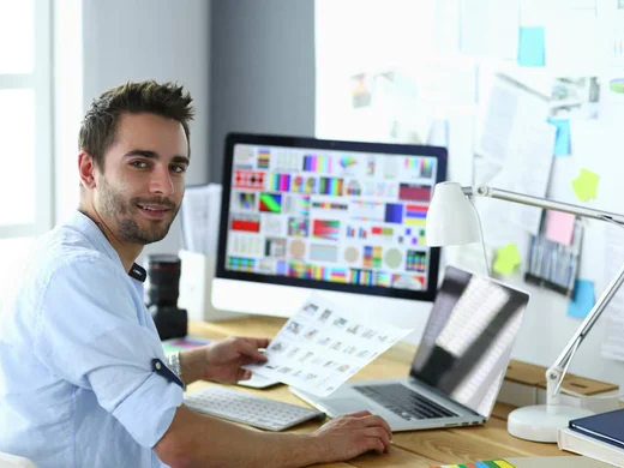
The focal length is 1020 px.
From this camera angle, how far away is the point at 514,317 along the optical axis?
1.93m

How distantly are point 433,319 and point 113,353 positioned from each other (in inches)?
34.2

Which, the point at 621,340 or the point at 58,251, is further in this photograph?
the point at 621,340

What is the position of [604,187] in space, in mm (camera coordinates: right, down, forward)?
(595, -94, 2083)

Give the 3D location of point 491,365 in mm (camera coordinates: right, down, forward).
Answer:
(343, 251, 1951)

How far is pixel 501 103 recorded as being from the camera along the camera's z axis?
2.30 meters

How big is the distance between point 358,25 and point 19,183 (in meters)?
1.09

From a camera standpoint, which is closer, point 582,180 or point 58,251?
point 58,251

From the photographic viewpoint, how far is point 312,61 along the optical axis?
2.84m

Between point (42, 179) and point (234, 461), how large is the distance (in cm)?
156

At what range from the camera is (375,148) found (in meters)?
2.33

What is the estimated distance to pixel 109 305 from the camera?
1.53 metres

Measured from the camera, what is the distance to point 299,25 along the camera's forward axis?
113 inches

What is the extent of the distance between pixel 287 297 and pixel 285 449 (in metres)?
0.81

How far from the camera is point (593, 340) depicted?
2.13m

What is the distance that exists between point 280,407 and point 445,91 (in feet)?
2.93

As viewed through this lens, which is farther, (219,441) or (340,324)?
(340,324)

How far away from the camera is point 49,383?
1.59 m

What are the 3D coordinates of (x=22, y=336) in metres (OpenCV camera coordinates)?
(-0.45, 0.16, 1.59)

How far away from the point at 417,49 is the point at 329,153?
1.21 ft

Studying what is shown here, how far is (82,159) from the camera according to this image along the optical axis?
177 cm
